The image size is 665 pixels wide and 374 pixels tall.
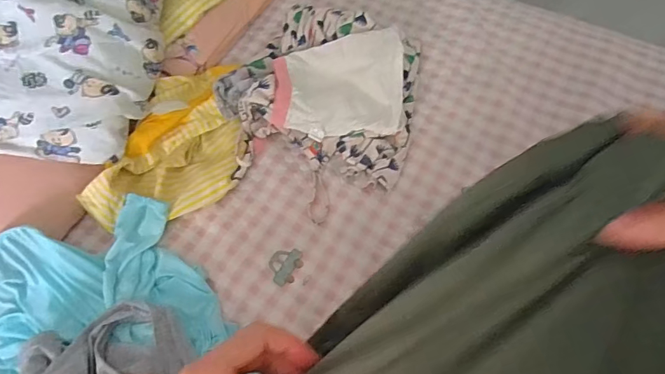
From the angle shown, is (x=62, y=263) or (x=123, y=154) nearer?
(x=62, y=263)

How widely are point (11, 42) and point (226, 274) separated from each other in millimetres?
412

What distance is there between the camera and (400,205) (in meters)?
0.623

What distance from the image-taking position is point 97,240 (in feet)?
1.978

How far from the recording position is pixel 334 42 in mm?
682

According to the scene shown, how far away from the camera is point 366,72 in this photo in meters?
0.654

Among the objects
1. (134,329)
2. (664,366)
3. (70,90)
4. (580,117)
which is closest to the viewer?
(664,366)

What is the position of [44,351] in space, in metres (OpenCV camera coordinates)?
(-0.307, 0.175, 0.492)

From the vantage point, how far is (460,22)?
74.3cm

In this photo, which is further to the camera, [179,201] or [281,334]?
[179,201]

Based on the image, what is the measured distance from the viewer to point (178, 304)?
0.542m

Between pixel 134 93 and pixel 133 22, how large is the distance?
93 millimetres

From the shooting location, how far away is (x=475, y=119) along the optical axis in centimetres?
66.4

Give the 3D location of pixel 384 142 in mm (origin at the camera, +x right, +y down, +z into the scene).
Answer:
(71, -61, 634)

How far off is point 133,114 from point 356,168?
30.4cm

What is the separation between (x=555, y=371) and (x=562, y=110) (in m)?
0.541

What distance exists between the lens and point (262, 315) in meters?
0.539

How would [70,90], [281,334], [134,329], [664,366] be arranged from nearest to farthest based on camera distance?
1. [664,366]
2. [281,334]
3. [134,329]
4. [70,90]

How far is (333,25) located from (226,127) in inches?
8.85

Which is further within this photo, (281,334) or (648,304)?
(281,334)

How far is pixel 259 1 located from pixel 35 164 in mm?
413

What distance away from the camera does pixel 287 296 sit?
0.554m

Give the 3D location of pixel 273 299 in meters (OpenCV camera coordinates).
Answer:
(-0.070, 0.133, 0.548)
